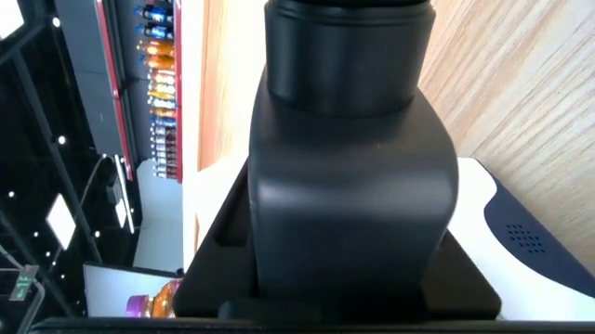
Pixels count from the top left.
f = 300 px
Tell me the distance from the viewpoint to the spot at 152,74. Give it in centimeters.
183.5 centimeters
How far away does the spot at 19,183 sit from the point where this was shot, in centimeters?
320.3 centimeters
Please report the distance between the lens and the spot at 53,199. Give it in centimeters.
364.2 centimeters
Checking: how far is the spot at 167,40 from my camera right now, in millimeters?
1725 millimeters
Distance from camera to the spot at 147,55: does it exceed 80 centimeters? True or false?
true
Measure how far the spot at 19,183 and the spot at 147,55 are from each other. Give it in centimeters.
264.4 centimeters
